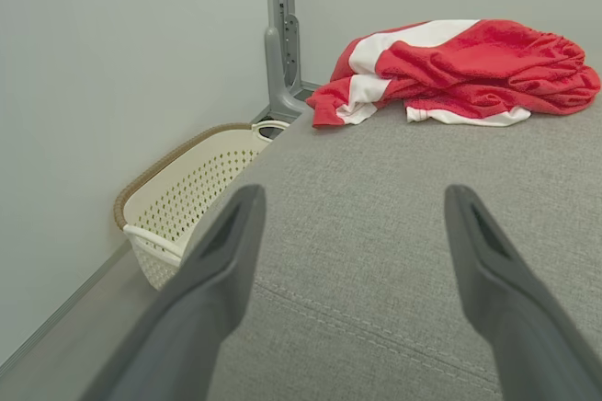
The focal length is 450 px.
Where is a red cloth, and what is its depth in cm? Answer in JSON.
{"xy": [477, 71], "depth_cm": 38.4}
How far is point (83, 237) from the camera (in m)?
0.576
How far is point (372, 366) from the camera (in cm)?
25.5
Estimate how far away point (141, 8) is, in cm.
58.8
